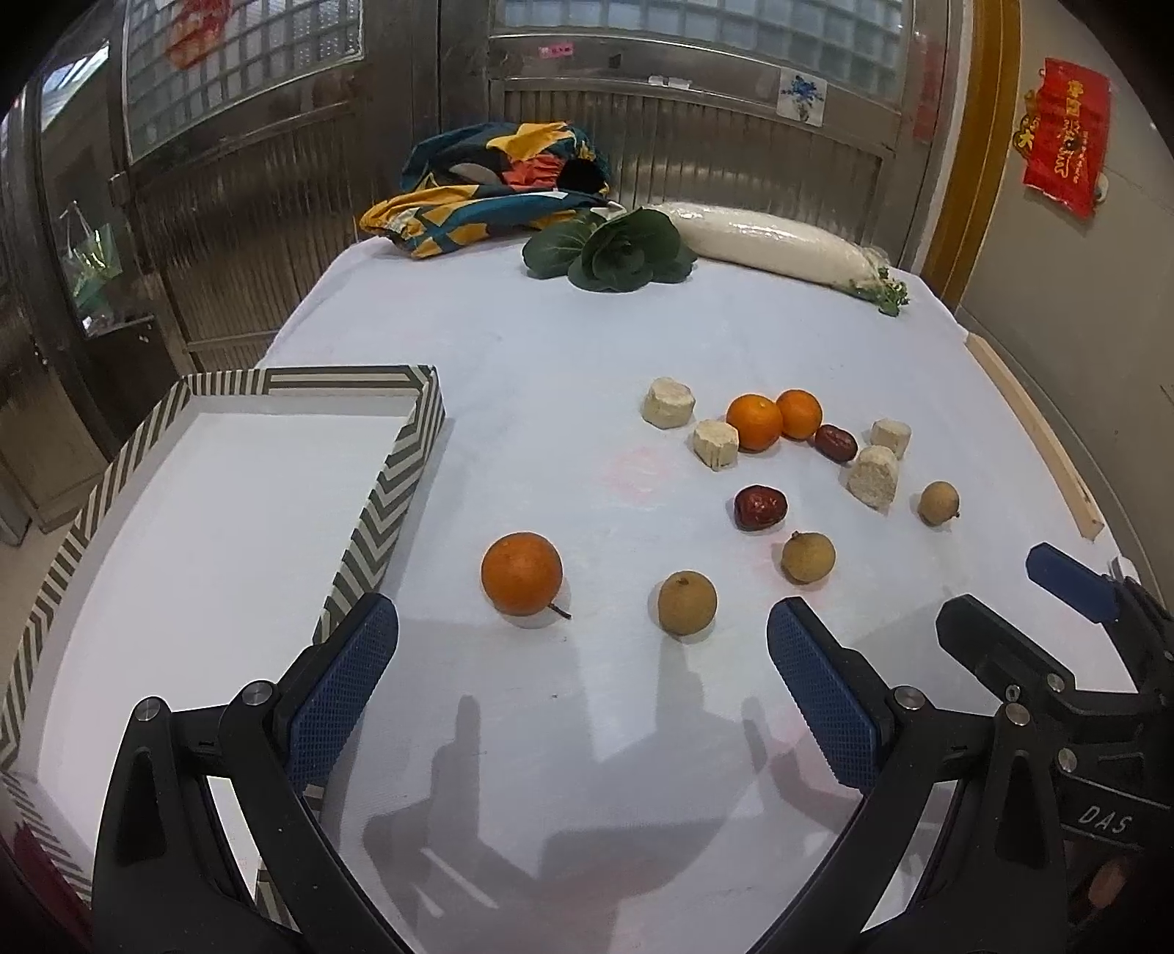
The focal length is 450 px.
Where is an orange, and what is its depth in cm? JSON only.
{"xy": [519, 568], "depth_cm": 16.3}
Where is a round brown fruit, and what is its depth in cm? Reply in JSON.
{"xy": [687, 604], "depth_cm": 16.4}
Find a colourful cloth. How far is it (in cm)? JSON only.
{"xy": [450, 197], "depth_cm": 43.5}
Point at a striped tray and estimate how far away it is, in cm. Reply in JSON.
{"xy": [381, 518], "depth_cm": 17.7}
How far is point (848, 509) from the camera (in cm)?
22.5
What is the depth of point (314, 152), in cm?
49.8
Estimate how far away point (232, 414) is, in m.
0.26
